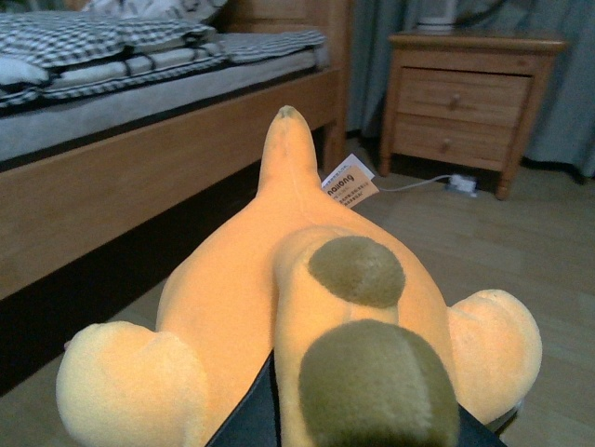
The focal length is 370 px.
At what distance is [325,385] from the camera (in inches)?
2.38

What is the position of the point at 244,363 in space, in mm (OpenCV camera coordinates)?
(-16, 41, 109)

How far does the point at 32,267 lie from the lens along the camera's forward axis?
56.3 cm

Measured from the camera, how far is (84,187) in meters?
0.602

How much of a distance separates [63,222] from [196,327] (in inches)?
22.79

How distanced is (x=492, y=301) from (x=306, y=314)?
0.369ft

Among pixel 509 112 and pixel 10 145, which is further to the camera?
pixel 509 112

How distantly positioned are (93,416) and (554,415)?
74.8 cm

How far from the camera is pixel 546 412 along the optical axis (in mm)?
617

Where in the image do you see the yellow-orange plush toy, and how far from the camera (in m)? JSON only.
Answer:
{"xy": [231, 289], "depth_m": 0.125}

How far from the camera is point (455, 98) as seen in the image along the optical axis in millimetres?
1322

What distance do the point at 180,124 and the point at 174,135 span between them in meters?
0.027

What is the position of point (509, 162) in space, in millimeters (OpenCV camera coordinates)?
(751, -228, 1298)

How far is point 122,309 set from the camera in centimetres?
84.2

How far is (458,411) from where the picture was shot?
6.2cm

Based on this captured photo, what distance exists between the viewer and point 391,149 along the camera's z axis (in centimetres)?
149.9

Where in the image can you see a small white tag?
[350,182]

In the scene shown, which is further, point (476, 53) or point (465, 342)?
point (476, 53)

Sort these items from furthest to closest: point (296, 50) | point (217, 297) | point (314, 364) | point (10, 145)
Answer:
point (296, 50) → point (10, 145) → point (217, 297) → point (314, 364)
